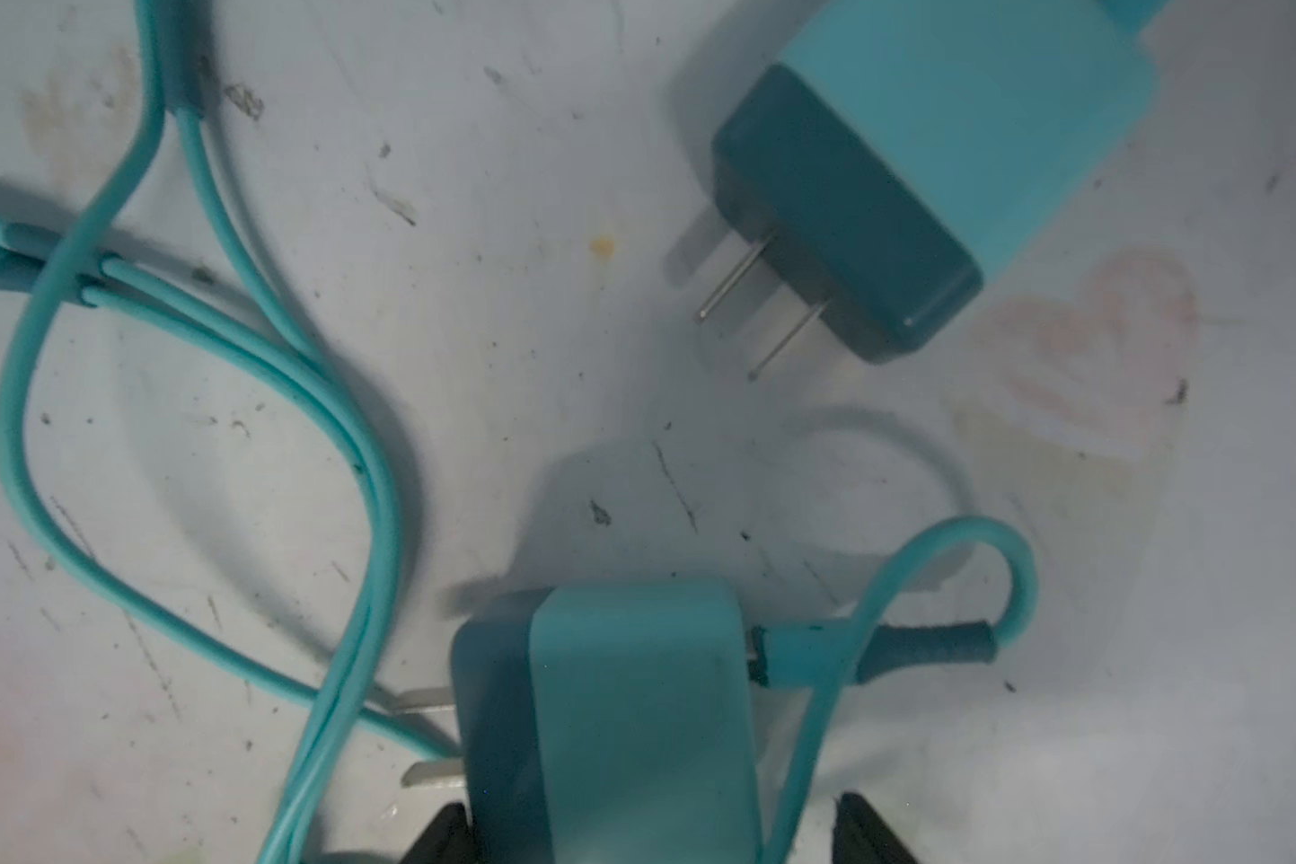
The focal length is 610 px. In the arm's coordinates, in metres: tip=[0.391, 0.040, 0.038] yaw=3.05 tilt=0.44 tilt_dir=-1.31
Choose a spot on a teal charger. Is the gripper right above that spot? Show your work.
Teal charger: pixel (933, 131)
Where the gripper would land: (636, 828)
Gap right in the picture ≈ 0.040 m
Gap up in the picture ≈ 0.093 m
Picture right, in the arm's axes = (cos(yaw), sin(yaw)) = (cos(3.05), sin(3.05)) = (-0.996, 0.091)
Picture up, in the arm's axes = (-sin(yaw), cos(yaw)) = (-0.091, -0.996)
Move = gap right × picture right + gap up × picture up = 0.040 × (-0.996, 0.091) + 0.093 × (-0.091, -0.996) = (-0.048, -0.089) m
Goal = tip + move = (0.391, 0.040) + (-0.048, -0.089) = (0.343, -0.049) m
Distance to move = √((-0.048)² + (-0.089)²) = 0.101 m
Lined up (within 0.02 m)? 0.101 ≥ 0.02, so no
